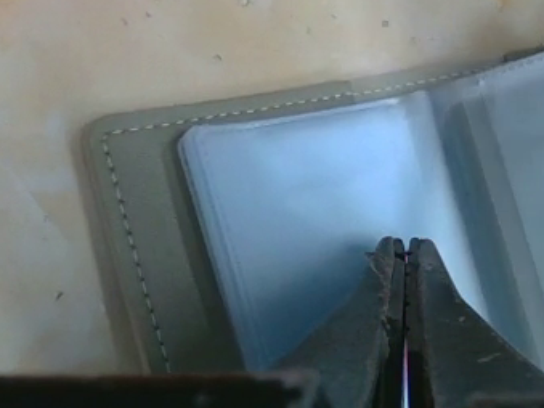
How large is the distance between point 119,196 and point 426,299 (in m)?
0.061

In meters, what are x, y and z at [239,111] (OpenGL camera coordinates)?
(-0.006, 0.019, -0.148)

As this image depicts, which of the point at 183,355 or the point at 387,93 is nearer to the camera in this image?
the point at 183,355

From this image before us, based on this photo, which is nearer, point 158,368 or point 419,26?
point 158,368

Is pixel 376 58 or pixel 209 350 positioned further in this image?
pixel 376 58

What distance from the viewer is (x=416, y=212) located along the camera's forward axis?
0.518 ft

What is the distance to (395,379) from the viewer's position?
0.263 ft

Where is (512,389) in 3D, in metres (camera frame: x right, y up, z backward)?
(0.027, -0.021, -0.075)

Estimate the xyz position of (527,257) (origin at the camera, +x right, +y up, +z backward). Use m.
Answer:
(0.063, -0.014, -0.164)

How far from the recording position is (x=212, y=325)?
141mm

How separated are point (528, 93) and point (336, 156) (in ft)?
0.175

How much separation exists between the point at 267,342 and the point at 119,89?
0.188 feet

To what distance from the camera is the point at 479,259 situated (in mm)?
164

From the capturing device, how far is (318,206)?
0.150m

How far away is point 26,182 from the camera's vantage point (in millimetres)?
131

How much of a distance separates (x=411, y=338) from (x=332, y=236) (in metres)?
0.056

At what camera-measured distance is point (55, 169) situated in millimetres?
133

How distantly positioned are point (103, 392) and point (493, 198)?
140mm

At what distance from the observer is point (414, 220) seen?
0.158m

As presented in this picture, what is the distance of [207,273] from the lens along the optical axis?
14.1cm
